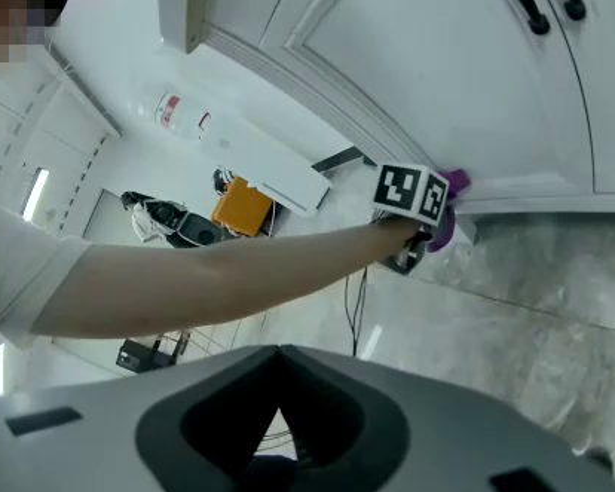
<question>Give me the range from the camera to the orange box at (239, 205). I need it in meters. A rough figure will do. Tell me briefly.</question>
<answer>The depth is 1.8m.</answer>
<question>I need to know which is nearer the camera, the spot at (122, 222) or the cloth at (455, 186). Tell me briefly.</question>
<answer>the cloth at (455, 186)</answer>
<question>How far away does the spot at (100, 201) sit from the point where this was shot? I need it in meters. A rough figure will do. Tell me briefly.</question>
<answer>2.9m, roughly.</answer>
